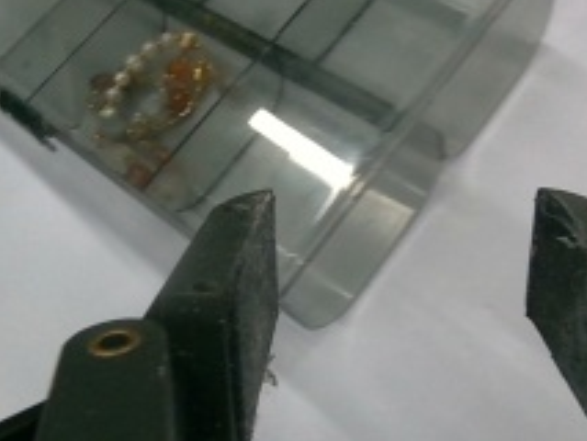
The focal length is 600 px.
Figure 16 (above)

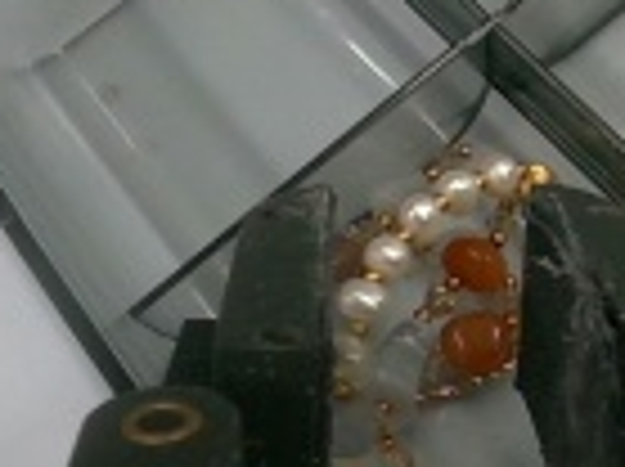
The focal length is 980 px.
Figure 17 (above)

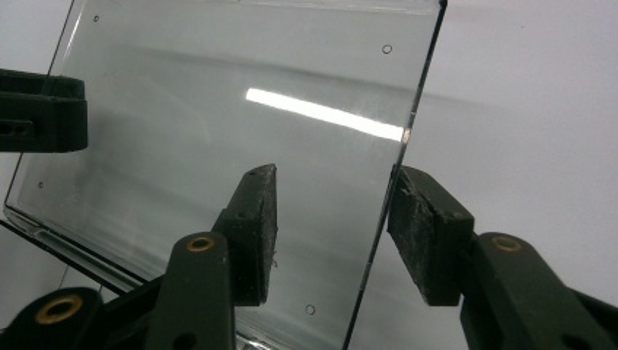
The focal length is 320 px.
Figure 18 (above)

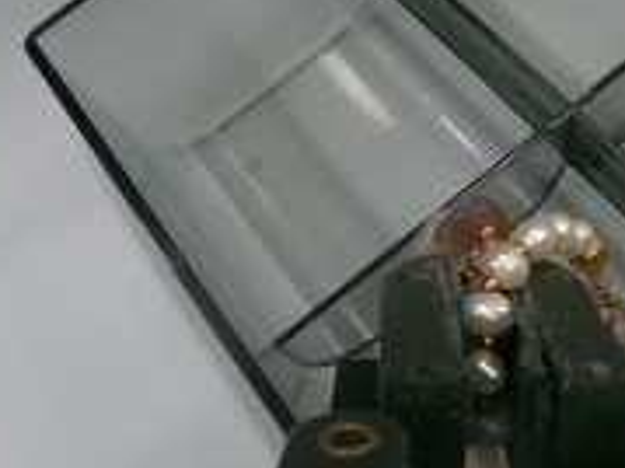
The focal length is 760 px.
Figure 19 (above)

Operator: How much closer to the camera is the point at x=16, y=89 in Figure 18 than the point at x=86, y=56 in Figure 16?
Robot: 2.0 in
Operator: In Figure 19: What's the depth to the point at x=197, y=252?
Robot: 6.2 in
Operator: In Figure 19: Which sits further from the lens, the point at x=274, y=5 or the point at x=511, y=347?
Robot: the point at x=274, y=5
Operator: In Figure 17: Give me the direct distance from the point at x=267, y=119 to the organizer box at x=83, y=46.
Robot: 1.5 in
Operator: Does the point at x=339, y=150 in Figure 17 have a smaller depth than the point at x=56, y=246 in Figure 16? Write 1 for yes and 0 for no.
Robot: 1
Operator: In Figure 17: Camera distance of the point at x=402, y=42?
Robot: 6.0 in
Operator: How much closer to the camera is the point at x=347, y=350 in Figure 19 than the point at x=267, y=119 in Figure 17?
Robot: 1.4 in
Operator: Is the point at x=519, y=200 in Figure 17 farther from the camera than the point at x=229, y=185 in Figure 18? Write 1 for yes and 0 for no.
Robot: 0
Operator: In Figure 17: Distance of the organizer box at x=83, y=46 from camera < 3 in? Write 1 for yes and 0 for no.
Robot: 0
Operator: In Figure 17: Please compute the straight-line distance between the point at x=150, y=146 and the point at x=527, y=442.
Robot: 2.9 in
